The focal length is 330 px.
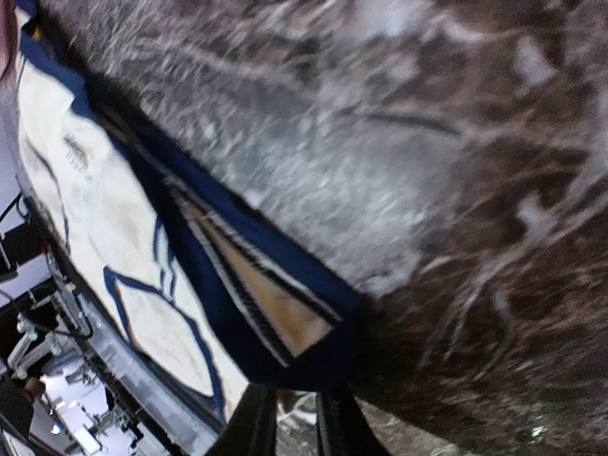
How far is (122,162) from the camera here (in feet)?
0.333

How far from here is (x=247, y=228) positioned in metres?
0.082

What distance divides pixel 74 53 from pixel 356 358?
168 millimetres

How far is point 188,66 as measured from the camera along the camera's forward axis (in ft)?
0.238

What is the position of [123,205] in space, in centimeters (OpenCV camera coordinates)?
(-6.7, -0.9, 11.6)

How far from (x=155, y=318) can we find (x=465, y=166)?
0.534 feet

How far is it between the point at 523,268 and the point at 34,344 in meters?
1.527

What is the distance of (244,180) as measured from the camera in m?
0.078

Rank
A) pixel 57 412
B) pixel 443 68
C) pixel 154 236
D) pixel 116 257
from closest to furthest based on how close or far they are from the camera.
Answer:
pixel 443 68, pixel 154 236, pixel 116 257, pixel 57 412

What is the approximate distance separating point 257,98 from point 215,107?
0.047 feet

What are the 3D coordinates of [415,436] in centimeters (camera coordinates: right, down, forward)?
(3.8, 6.6, 8.3)

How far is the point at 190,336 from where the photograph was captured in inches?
5.43

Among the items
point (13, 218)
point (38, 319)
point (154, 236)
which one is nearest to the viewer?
point (154, 236)

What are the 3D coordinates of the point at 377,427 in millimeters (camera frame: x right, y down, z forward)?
(28, 67, 93)

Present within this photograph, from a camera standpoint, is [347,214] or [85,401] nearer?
[347,214]

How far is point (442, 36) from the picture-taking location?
0.039 meters

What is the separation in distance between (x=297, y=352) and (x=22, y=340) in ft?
4.696

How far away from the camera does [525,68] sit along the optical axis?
3.4 cm

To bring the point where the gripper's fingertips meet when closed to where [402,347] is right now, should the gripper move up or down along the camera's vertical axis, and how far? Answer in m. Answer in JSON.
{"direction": "up", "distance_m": 0.024}

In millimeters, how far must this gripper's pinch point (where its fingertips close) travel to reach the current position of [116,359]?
477

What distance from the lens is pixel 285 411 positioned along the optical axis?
0.126 m

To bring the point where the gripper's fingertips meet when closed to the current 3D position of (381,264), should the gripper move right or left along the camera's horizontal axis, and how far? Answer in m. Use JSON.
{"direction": "right", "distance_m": 0.017}

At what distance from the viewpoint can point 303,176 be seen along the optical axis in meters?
0.067

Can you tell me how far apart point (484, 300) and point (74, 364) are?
12.450 feet

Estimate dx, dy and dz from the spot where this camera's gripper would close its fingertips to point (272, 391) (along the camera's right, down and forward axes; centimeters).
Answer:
(-0.7, -0.5, -0.9)

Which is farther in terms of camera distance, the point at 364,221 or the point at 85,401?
the point at 85,401

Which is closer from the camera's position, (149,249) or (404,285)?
(404,285)
